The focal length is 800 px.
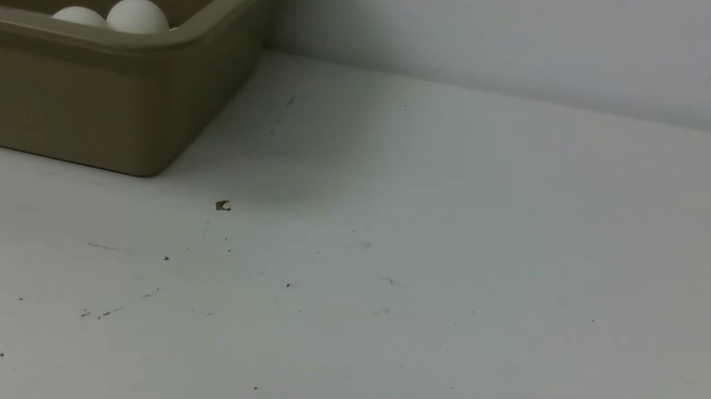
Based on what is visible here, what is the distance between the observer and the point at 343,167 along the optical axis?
0.477m

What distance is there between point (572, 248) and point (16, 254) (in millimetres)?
277

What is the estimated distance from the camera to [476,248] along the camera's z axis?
1.370 ft

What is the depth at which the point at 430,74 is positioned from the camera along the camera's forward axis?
0.602m

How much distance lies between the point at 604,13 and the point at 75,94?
1.129 feet

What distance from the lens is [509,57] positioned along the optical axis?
22.87 inches

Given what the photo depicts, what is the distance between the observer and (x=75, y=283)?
1.214 feet

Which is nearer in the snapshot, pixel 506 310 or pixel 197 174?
pixel 506 310

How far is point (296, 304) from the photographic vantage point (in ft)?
1.211

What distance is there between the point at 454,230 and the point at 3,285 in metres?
0.220

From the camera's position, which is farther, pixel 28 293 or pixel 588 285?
pixel 588 285

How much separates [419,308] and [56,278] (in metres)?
0.166

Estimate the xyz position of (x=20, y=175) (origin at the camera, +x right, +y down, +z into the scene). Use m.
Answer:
(-0.178, -0.012, 0.441)

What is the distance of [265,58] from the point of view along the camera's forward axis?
0.597m

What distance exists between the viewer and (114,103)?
0.413 metres

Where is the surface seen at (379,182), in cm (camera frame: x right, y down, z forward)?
(1.4, -1.0, 46.6)

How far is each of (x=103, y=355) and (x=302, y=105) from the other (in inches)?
9.97

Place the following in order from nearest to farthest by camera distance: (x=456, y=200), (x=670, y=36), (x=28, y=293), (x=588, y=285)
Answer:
(x=28, y=293) → (x=588, y=285) → (x=456, y=200) → (x=670, y=36)

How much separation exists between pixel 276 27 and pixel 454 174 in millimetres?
207

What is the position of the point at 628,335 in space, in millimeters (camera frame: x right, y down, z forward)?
(127, 63, 367)

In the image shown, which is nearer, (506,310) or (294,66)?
(506,310)

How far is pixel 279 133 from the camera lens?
1.656 ft

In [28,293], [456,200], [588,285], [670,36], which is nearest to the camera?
[28,293]
